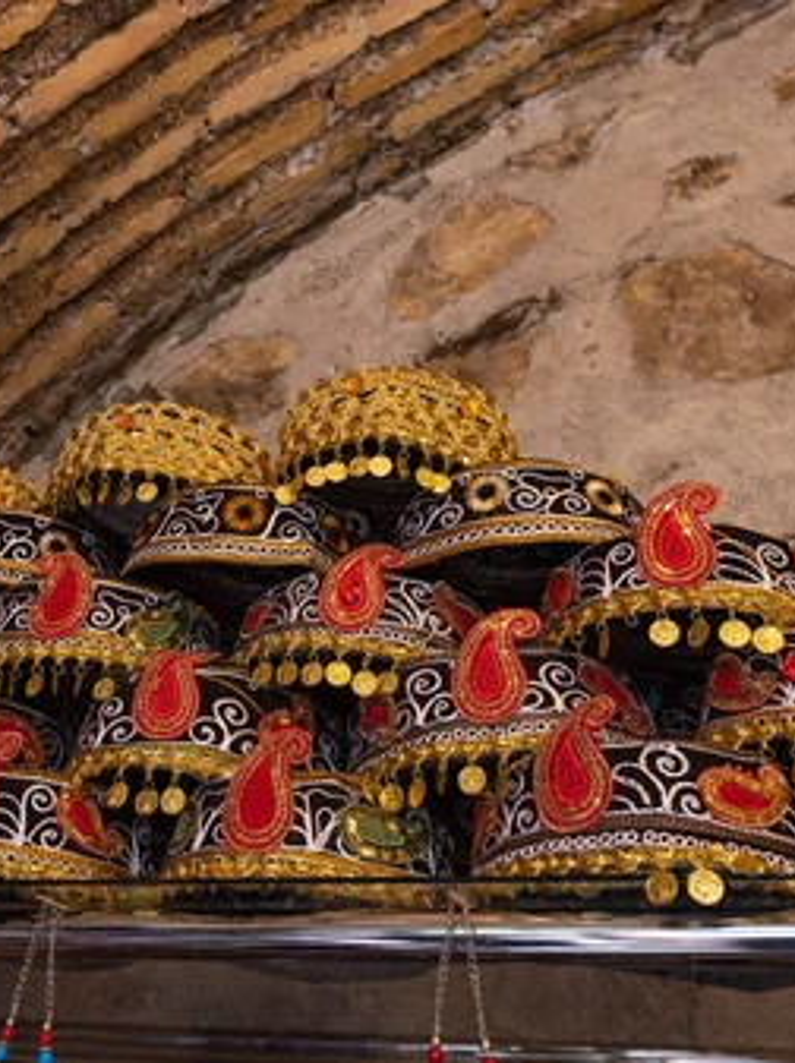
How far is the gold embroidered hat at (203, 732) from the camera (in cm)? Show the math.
Edge pixels: (84, 787), (321, 723)
Actual span ≈ 22.6 cm
Span in pixels = √((321 - 84)² + (787 - 723)²) = 245 px
Focal length ≈ 1480 px
Depth = focal length × actual span / span in pixels = 1480 × 22.6 / 245 = 136.5 cm
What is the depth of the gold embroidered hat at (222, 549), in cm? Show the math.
Edge pixels: (132, 545), (349, 545)
Actual span ≈ 22.9 cm
Span in pixels = 349 - 132 = 217 px
Depth = focal length × actual span / span in pixels = 1480 × 22.9 / 217 = 156.2 cm
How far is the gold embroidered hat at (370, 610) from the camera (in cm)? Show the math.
Edge pixels: (233, 658), (478, 612)
Actual span ≈ 23.3 cm
Span in pixels = √((478 - 233)² + (658 - 612)²) = 249 px
Depth = focal length × actual span / span in pixels = 1480 × 23.3 / 249 = 138.5 cm
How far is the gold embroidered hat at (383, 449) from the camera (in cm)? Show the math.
Edge pixels: (276, 450), (518, 450)
Actual span ≈ 26.2 cm
Span in pixels = 518 - 276 = 242 px
Depth = focal length × actual span / span in pixels = 1480 × 26.2 / 242 = 160.2 cm
